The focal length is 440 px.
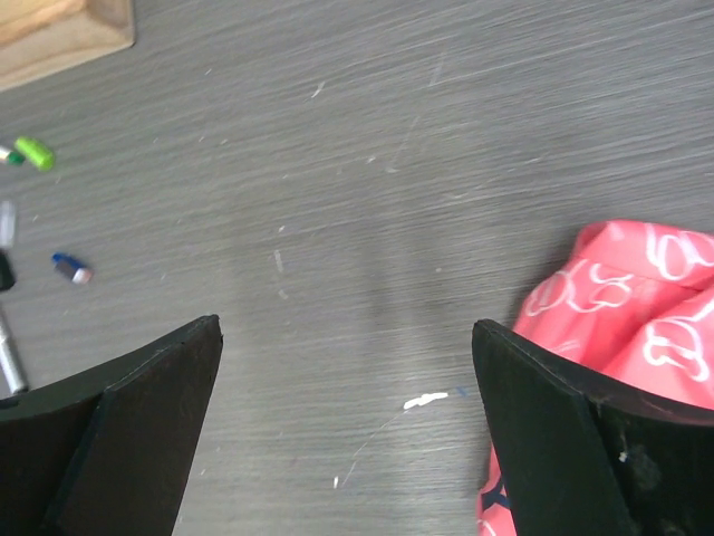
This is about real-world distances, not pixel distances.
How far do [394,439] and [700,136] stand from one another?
0.282 metres

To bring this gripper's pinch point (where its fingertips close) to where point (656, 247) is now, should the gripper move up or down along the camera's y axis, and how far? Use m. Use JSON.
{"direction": "up", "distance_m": 0.032}

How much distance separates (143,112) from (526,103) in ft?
1.034

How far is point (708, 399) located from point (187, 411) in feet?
0.758

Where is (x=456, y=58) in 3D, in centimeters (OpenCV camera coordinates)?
(7.7, -15.5, 31.6)

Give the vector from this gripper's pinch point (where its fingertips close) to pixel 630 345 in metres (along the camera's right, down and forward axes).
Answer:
(0.149, 0.020, 0.079)

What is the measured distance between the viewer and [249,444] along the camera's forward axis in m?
0.341

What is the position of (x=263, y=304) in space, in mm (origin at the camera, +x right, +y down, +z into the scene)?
(-68, 24, 344)

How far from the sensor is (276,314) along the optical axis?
341 mm

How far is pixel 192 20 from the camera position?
374 millimetres

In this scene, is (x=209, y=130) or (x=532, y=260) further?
(x=209, y=130)

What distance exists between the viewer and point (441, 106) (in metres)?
0.317

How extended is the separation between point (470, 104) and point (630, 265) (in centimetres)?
15.3

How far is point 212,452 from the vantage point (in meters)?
0.348

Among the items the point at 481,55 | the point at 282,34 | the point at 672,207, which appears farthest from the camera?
the point at 282,34

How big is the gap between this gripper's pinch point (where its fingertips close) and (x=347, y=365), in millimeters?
182

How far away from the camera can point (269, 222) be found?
1.135 ft

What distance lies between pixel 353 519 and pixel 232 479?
0.327 ft

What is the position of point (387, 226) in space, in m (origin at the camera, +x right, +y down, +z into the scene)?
(0.027, -0.034, 0.322)

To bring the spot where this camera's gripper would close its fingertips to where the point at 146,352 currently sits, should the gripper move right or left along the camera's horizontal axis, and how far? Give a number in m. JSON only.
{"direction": "left", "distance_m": 0.048}

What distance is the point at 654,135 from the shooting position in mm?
281

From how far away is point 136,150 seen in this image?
38.1 centimetres

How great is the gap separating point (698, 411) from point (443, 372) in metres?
0.241

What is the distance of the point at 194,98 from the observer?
370 mm

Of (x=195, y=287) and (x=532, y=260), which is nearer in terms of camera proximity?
(x=532, y=260)

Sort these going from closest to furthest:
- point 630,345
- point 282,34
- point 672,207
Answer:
point 630,345, point 672,207, point 282,34
